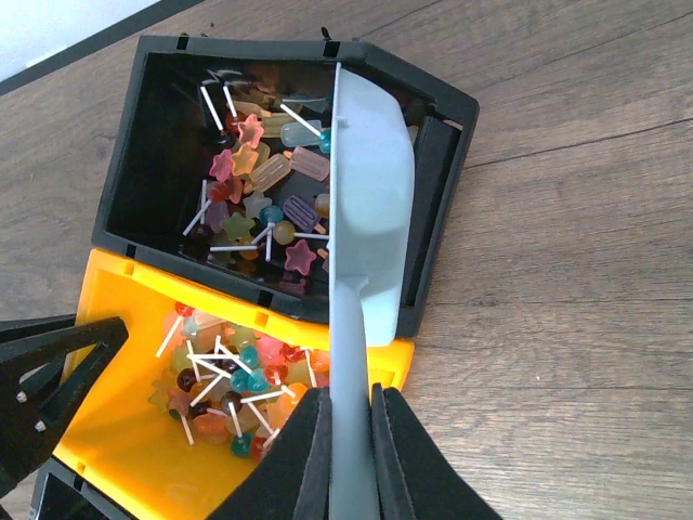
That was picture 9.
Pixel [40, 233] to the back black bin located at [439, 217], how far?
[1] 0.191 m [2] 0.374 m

2

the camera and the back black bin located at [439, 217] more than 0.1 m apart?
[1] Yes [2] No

1

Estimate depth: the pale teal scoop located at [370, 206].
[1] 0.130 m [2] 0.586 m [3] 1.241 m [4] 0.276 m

1

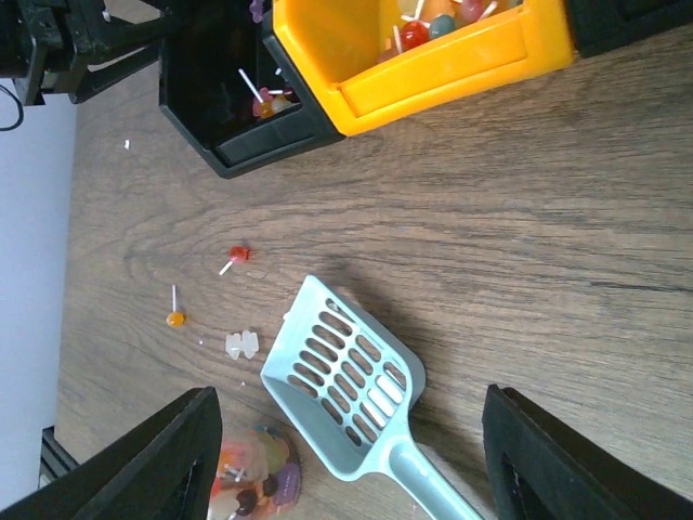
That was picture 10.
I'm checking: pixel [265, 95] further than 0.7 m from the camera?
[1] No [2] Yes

1

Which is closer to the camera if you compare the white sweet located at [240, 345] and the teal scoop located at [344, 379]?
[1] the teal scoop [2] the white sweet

1

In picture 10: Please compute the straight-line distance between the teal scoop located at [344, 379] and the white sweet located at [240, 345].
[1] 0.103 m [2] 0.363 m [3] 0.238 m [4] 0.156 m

1

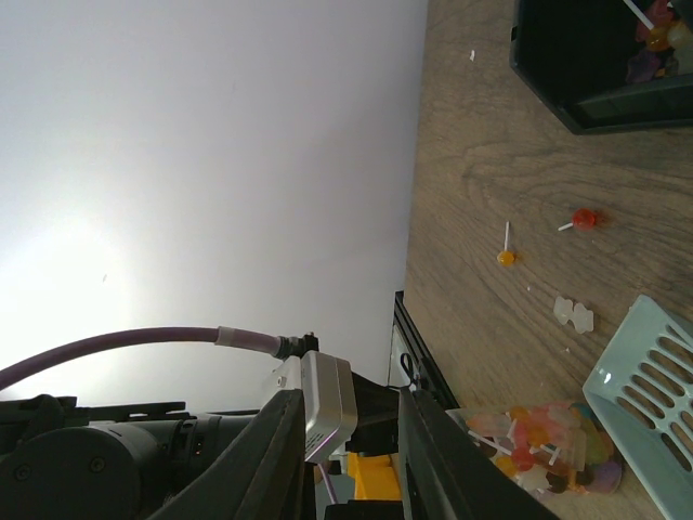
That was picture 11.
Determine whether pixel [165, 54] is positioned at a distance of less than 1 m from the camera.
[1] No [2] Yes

2

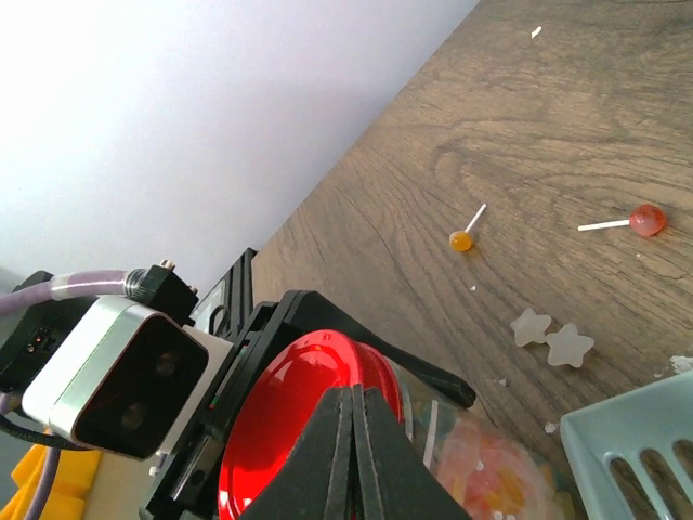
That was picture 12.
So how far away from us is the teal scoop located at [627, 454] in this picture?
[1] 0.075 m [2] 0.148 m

2

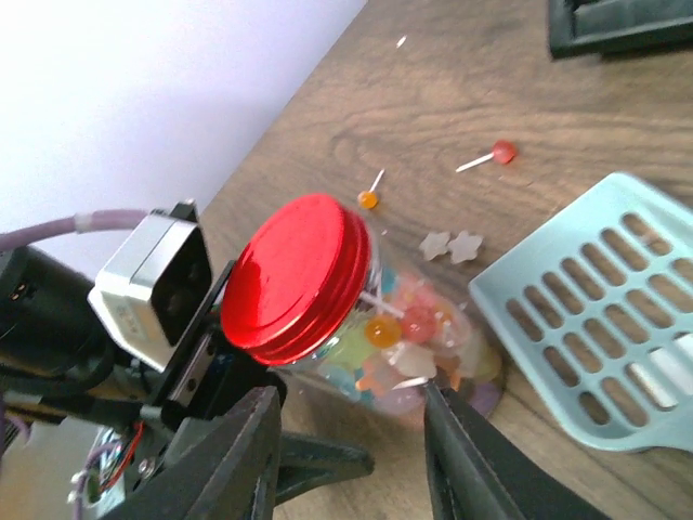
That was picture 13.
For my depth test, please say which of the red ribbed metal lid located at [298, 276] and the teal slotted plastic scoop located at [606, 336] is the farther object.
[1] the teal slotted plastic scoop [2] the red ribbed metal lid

1

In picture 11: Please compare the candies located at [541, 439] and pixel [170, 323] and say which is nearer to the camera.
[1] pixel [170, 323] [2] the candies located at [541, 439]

2

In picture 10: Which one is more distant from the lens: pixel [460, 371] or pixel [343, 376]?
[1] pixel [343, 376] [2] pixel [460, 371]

1

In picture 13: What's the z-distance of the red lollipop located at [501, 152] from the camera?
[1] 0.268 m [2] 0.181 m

1

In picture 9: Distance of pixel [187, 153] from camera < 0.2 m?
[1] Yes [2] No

2

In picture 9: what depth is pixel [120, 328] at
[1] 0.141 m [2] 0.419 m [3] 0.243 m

3

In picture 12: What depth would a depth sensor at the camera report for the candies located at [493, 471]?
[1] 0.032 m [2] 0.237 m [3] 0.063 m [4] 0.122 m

4

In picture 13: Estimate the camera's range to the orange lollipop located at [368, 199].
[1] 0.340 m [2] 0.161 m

1

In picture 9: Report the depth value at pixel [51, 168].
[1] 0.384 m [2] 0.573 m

1

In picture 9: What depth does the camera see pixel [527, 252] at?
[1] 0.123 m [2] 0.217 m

2

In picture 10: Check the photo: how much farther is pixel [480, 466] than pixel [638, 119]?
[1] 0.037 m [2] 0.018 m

1

